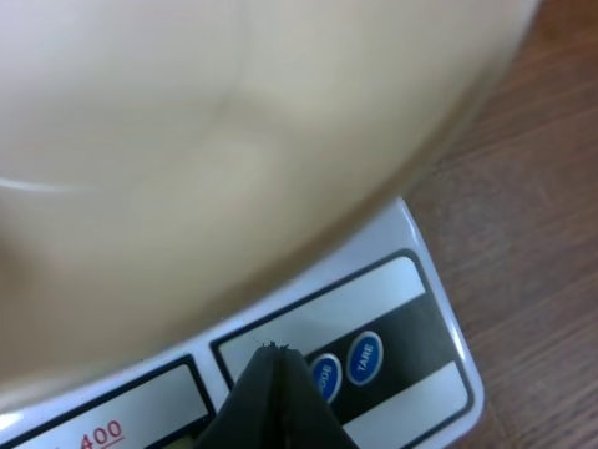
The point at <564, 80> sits 0.185 m from the camera.
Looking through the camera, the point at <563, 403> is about 0.152 m away.
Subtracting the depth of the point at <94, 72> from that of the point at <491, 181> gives 0.062 m.
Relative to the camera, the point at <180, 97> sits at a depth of 0.107 m.
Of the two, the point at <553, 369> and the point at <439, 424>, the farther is the point at <553, 369>.
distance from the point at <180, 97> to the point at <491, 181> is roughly 0.125 m
